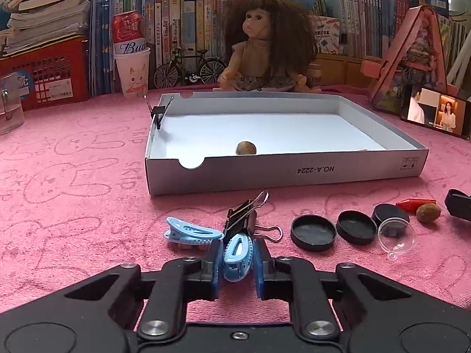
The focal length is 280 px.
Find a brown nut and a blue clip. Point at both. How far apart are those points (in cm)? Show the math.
Brown nut: pixel (429, 211), depth ≈ 20.4 cm
Blue clip: pixel (238, 253), depth ≈ 15.3 cm
Offset in the image plane ≈ 16.6 cm
Depth offset = 20.4 − 15.3 = 5.1 cm
Distance = √(offset in the image plane² + depth offset²) = √(16.6² + 5.1²) = 17.4 cm
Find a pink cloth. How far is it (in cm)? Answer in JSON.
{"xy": [66, 208], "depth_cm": 21.0}
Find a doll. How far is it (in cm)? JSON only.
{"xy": [270, 41], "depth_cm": 51.5}
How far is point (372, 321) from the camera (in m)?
0.058
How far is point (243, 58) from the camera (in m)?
0.545
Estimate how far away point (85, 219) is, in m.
0.201
